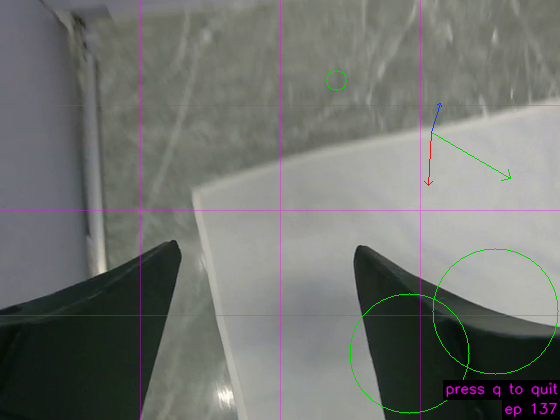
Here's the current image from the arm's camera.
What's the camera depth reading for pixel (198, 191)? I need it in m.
0.392
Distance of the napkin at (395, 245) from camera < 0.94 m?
Yes
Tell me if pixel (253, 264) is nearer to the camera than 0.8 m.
Yes
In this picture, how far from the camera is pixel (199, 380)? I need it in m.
0.359
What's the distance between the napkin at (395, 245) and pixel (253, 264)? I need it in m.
0.161
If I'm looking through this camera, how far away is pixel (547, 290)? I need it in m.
0.382
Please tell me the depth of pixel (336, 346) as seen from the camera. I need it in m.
0.367
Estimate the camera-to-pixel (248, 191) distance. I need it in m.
0.393
